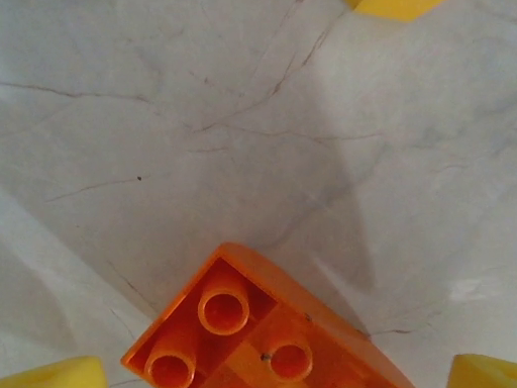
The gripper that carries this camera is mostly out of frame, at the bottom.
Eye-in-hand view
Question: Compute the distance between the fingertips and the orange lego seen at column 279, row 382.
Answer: 13 mm.

